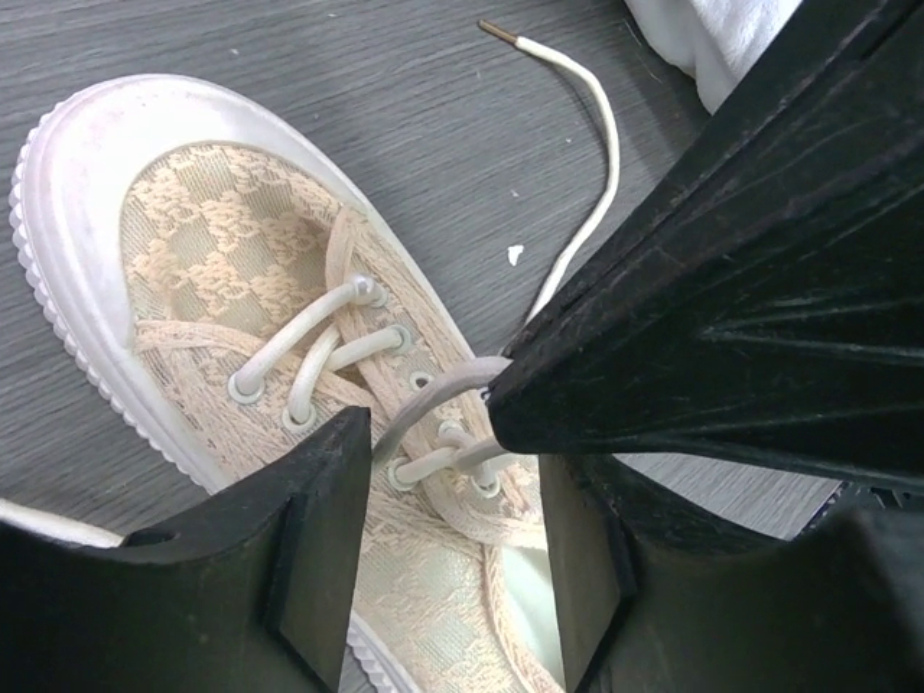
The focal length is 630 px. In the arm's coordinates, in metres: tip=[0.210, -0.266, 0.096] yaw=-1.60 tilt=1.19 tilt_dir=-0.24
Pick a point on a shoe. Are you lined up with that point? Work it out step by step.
Shoe: at (244, 311)
Where the gripper would land if lowered straight down: (452, 425)
Error right in the image ≈ -0.044 m
Error up in the image ≈ 0.035 m
Image right, in the arm's axes = (cos(yaw), sin(yaw)) = (cos(-1.60), sin(-1.60)) = (-0.029, -1.000)
Image up, in the arm's axes = (-sin(yaw), cos(yaw)) = (1.000, -0.029)
Move = error right × image right + error up × image up = -0.044 × (-0.029, -1.000) + 0.035 × (1.000, -0.029) = (0.036, 0.043) m
Goal = tip + move = (0.210, -0.266) + (0.036, 0.043) = (0.246, -0.223) m
Length of the move = √(0.036² + 0.043²) = 0.056 m
Lined up (within 0.02 m)? 0.056 ≥ 0.02, so no
